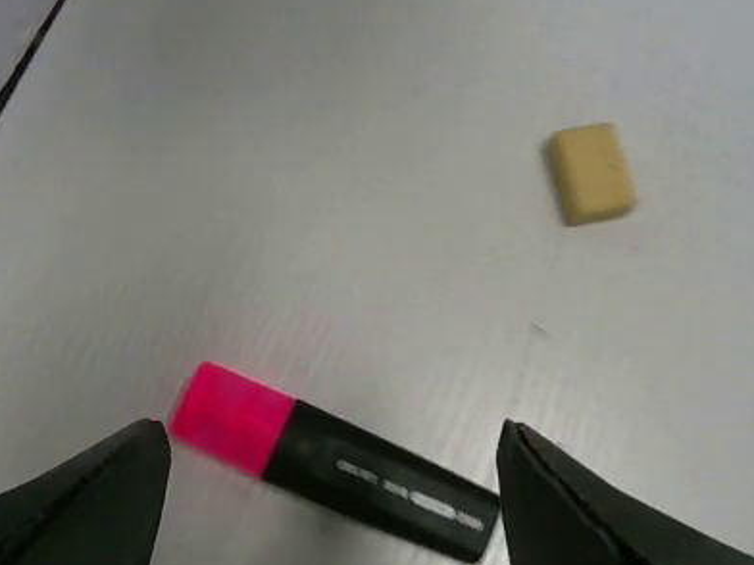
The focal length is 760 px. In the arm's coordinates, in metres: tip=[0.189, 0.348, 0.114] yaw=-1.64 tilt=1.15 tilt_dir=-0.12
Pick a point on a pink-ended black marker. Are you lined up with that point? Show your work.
Pink-ended black marker: pixel (260, 431)
Going straight down, the gripper lands at: (315, 479)
Gap right in the picture ≈ -0.017 m
Gap up in the picture ≈ 0.014 m
Picture right, in the arm's axes = (cos(yaw), sin(yaw)) = (cos(-1.64), sin(-1.64)) = (-0.069, -0.998)
Picture up, in the arm's axes = (-sin(yaw), cos(yaw)) = (0.998, -0.069)
Move = gap right · picture right + gap up · picture up = -0.017 · (-0.069, -0.998) + 0.014 · (0.998, -0.069) = (0.015, 0.016) m
Target = tip + move = (0.189, 0.348) + (0.015, 0.016) = (0.204, 0.364) m
Length of the move = √(0.015² + 0.016²) = 0.022 m
Lined up (within 0.02 m)? 0.022 ≥ 0.02, so no
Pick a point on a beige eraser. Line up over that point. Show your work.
Beige eraser: pixel (595, 183)
Going straight down, the gripper lands at: (315, 479)
Gap right in the picture ≈ 0.095 m
Gap up in the picture ≈ 0.103 m
Picture right, in the arm's axes = (cos(yaw), sin(yaw)) = (cos(-1.64), sin(-1.64)) = (-0.069, -0.998)
Picture up, in the arm's axes = (-sin(yaw), cos(yaw)) = (0.998, -0.069)
Move = gap right · picture right + gap up · picture up = 0.095 · (-0.069, -0.998) + 0.103 · (0.998, -0.069) = (0.096, -0.102) m
Target = tip + move = (0.189, 0.348) + (0.096, -0.102) = (0.285, 0.246) m
Length of the move = √(0.096² + (-0.102)²) = 0.140 m
Lined up before moving (within 0.02 m)? 0.140 ≥ 0.02, so no
